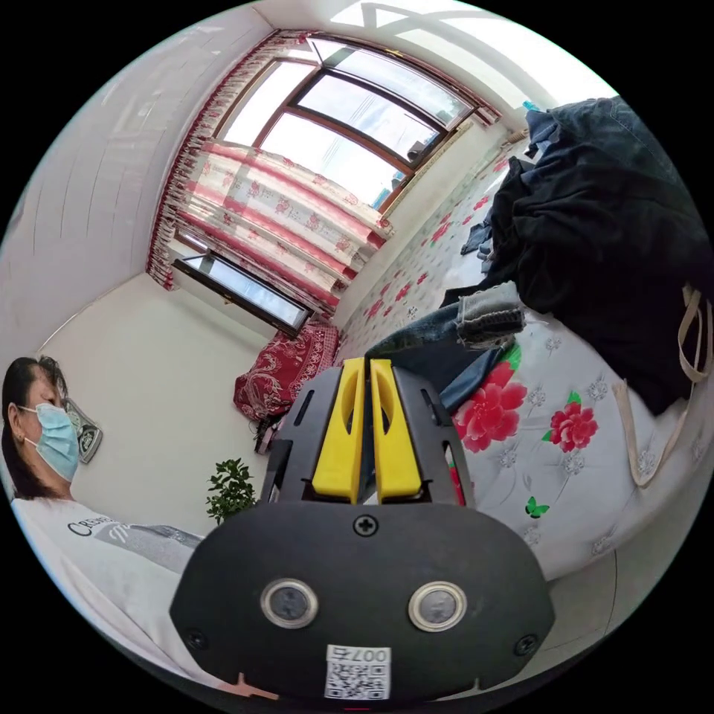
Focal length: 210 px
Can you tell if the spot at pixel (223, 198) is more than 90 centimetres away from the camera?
Yes.

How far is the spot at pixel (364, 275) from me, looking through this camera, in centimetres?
256 centimetres.

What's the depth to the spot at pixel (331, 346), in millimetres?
2747 millimetres.

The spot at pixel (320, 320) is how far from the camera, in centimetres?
294 centimetres.

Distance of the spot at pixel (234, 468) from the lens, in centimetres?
149 centimetres.

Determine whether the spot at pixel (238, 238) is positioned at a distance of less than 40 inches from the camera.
No.

